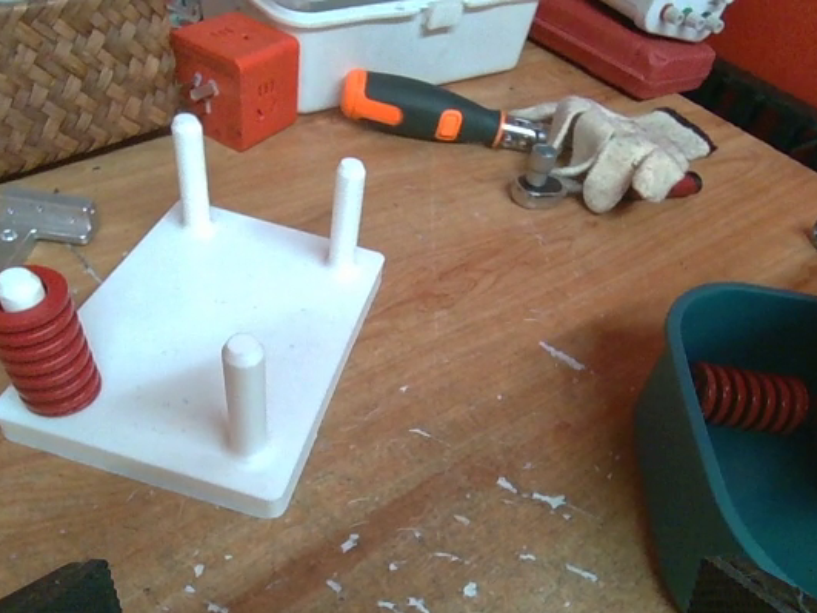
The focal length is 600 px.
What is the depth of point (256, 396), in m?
0.205
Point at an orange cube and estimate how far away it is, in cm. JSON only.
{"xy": [236, 62], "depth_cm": 35.4}
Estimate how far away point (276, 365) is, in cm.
26.5
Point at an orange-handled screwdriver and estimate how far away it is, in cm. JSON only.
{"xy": [403, 107], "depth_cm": 42.0}
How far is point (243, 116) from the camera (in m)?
0.378
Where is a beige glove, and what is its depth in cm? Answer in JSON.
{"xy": [622, 153], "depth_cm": 39.9}
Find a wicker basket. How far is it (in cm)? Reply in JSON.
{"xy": [13, 88], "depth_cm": 30.6}
